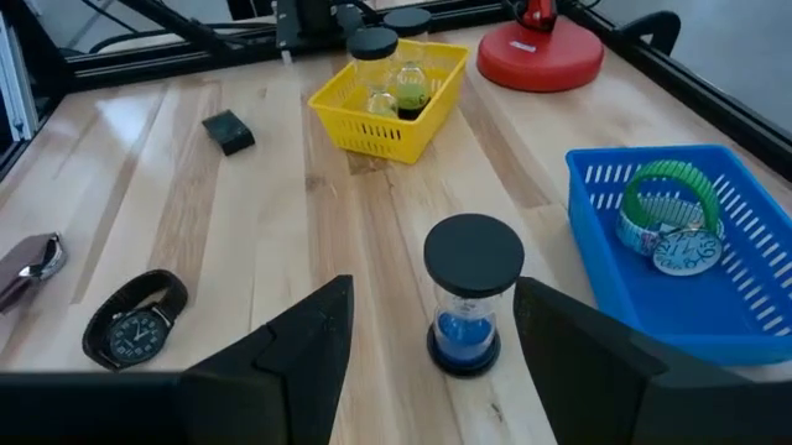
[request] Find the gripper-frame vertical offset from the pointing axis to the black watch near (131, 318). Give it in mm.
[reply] Down 90 millimeters
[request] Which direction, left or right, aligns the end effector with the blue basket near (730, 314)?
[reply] Right
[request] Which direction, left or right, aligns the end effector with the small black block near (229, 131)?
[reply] Left
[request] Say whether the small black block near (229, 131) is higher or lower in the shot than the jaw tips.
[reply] Higher
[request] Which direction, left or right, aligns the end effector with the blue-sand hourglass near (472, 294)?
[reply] Right
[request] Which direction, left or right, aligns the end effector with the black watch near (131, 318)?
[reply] Left
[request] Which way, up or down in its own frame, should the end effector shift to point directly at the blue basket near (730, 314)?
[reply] Down
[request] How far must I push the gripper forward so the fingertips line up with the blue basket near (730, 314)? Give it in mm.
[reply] 123 millimeters
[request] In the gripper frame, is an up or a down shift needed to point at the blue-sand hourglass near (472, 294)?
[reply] Down
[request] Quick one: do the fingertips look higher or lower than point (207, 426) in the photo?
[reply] Higher
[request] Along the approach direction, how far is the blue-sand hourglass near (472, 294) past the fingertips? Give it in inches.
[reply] 2.3 inches
